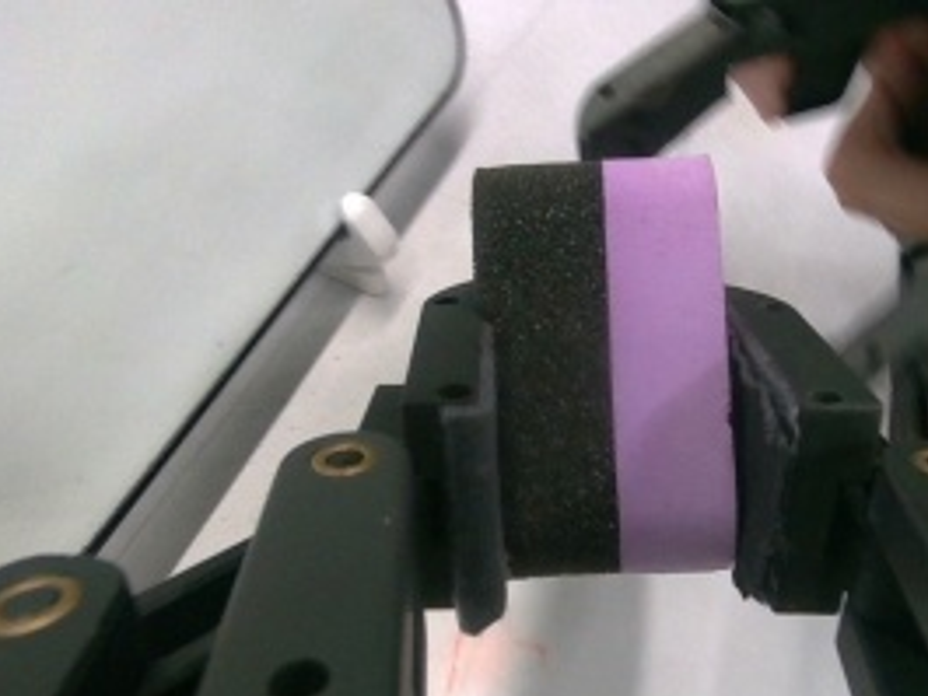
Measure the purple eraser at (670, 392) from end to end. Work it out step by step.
Actual size ≈ 5.8 cm
Opposite edges: (660, 158), (679, 567)
Size in the image = √((679 − 660)² + (567 − 158)²) = 409 px
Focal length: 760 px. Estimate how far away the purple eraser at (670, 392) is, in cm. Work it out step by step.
Depth = focal length × actual size ÷ size in the image = 760 × 5.8 ÷ 409 = 10.8 cm
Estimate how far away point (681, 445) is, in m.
0.103
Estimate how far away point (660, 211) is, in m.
0.107
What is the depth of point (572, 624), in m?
0.209
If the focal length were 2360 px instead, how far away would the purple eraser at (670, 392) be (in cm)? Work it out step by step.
Depth = focal length × actual size ÷ size in the image = 2360 × 5.8 ÷ 409 = 33.5 cm
